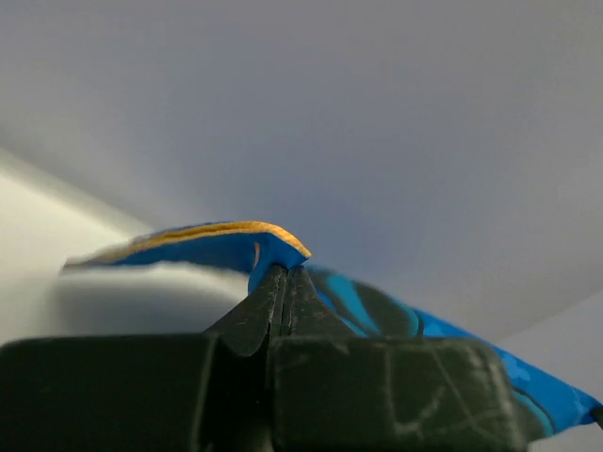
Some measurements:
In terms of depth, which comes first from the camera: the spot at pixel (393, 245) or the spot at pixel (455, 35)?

the spot at pixel (455, 35)

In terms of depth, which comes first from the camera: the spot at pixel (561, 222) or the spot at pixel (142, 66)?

the spot at pixel (142, 66)

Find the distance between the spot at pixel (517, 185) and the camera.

596 millimetres

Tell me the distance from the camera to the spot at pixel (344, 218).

614 millimetres

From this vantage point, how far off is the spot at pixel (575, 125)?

531 millimetres

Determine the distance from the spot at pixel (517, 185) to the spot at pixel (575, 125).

113 millimetres

